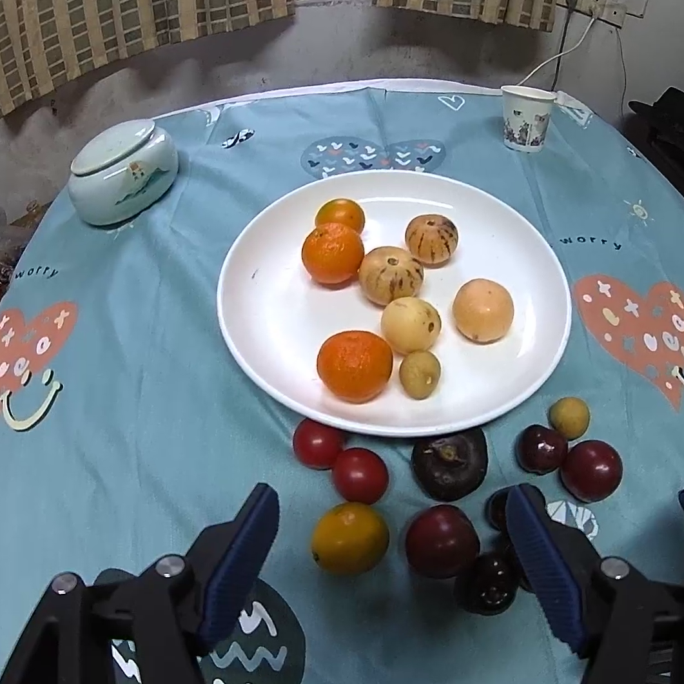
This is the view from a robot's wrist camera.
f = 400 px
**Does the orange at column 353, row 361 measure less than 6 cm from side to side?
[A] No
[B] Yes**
B

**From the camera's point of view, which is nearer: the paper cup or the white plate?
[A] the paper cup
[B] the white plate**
B

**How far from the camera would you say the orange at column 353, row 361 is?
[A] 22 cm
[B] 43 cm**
A

